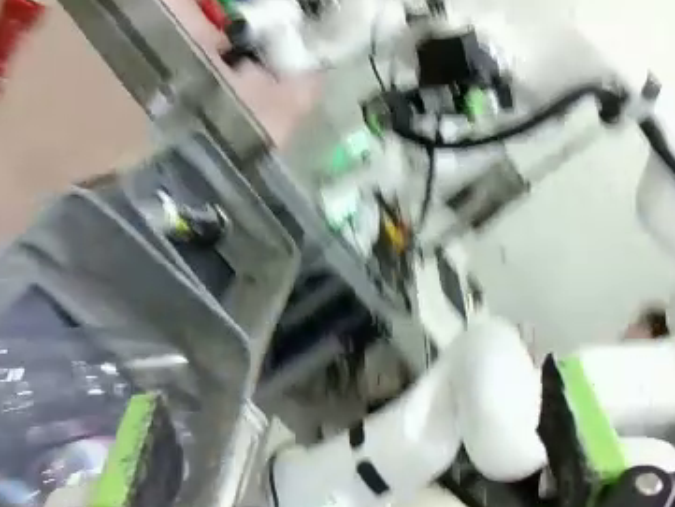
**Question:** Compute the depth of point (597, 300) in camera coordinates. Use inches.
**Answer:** 153.5 inches

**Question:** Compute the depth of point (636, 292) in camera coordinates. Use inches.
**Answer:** 151.5 inches

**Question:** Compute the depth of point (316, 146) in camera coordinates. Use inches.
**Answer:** 92.7 inches

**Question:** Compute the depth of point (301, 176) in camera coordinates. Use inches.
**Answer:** 79.1 inches

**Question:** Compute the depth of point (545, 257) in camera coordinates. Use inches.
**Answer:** 151.1 inches

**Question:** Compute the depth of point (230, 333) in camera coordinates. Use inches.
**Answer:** 22.7 inches

